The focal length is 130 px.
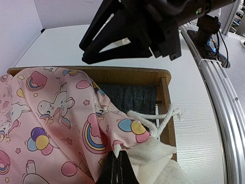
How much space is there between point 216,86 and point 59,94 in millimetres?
404

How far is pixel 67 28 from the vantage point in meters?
0.570

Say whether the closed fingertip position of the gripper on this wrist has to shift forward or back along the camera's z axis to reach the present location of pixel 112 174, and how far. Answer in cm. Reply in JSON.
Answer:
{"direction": "back", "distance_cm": 2.8}

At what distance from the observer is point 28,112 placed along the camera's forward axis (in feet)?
0.388

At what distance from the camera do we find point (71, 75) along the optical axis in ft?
0.496

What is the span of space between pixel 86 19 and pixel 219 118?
698 mm

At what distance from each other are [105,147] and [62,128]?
5.4 cm

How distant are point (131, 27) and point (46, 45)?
53.4 cm

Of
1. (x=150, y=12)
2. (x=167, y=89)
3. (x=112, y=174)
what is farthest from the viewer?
(x=167, y=89)

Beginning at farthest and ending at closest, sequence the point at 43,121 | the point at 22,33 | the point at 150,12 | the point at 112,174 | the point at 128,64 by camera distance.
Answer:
the point at 22,33 → the point at 128,64 → the point at 43,121 → the point at 150,12 → the point at 112,174

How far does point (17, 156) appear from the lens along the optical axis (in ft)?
0.287

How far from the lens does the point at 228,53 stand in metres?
0.427

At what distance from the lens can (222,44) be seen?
467mm

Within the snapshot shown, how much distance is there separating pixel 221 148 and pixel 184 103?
154mm

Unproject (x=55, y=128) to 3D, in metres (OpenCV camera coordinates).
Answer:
(-0.067, 0.041, 0.122)

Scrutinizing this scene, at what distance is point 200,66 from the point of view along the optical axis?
0.386 metres

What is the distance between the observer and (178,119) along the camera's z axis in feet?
0.912

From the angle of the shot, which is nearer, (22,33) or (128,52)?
(128,52)

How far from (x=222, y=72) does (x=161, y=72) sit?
0.315 metres

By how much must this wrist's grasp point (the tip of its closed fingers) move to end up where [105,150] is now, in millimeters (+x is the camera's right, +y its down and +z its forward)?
(-10, -5, 1)

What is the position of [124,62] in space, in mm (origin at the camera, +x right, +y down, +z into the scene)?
(18, -85, 398)

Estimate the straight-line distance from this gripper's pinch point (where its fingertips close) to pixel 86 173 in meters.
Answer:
0.036

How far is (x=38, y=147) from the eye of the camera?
0.097m

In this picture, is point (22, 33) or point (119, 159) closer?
point (119, 159)

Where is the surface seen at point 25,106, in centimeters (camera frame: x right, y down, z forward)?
(-10.7, 1.9, 12.2)

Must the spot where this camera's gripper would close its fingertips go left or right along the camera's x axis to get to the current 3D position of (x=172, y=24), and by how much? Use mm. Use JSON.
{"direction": "right", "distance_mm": 40}
